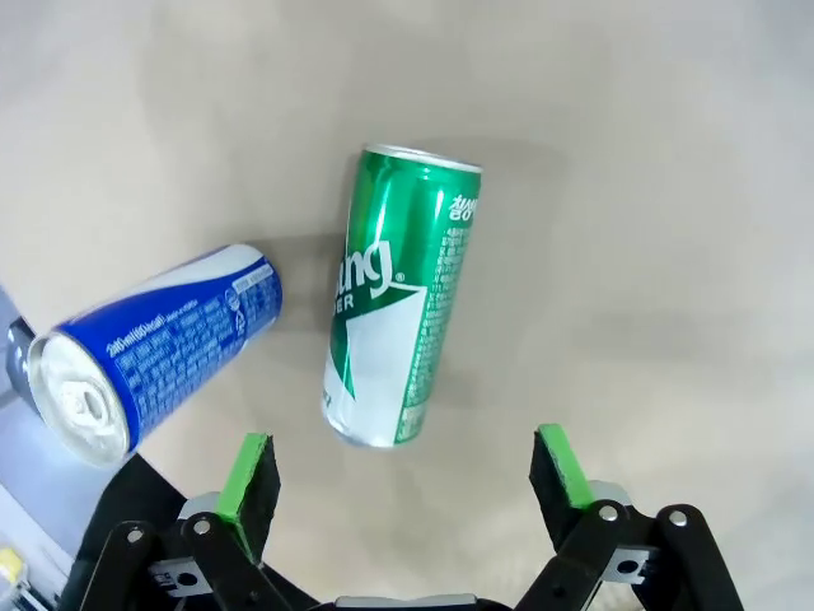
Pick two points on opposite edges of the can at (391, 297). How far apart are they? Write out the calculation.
Real span ≈ 4.9 cm
Opposite edges: (336, 287), (451, 309)
Apparent span = √((451 − 336)² + (309 − 287)²) = 117 px
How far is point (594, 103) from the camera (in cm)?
18.6
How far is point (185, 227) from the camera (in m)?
0.24
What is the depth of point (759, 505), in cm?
24.0
